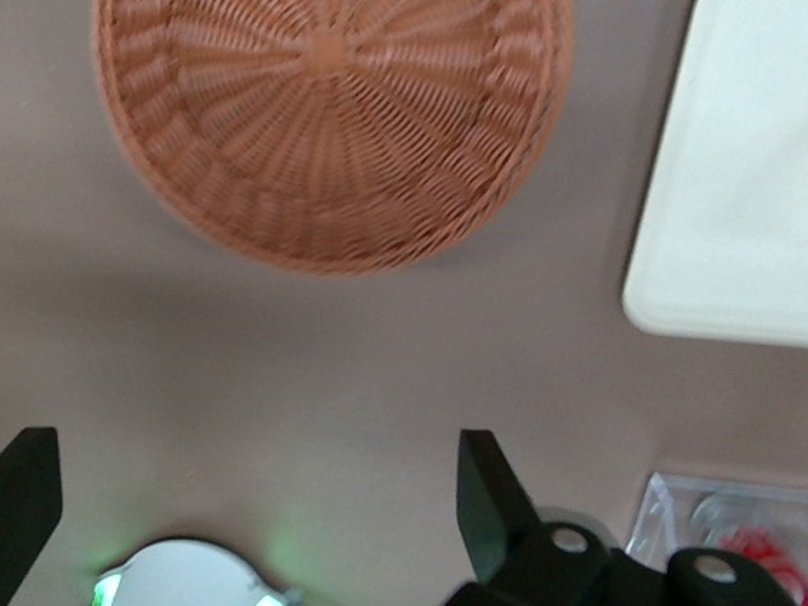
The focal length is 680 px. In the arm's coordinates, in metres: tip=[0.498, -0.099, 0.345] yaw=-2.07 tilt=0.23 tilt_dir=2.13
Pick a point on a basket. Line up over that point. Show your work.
Basket: at (335, 11)
Going straight down, the gripper lands at: (347, 128)
Error right in the image ≈ -0.009 m
Error up in the image ≈ 0.078 m
Image right, in the arm's axes = (cos(yaw), sin(yaw)) = (cos(-2.07), sin(-2.07)) = (-0.479, -0.878)
Image up, in the arm's axes = (-sin(yaw), cos(yaw)) = (0.878, -0.479)
Move = error right · image right + error up · image up = -0.009 · (-0.479, -0.878) + 0.078 · (0.878, -0.479) = (0.073, -0.029) m
New position = tip + move = (0.498, -0.099) + (0.073, -0.029) = (0.571, -0.128) m
Length of the move = √(0.073² + (-0.029)²) = 0.079 m
Lined up before the move (within 0.02 m)? 0.079 ≥ 0.02, so no
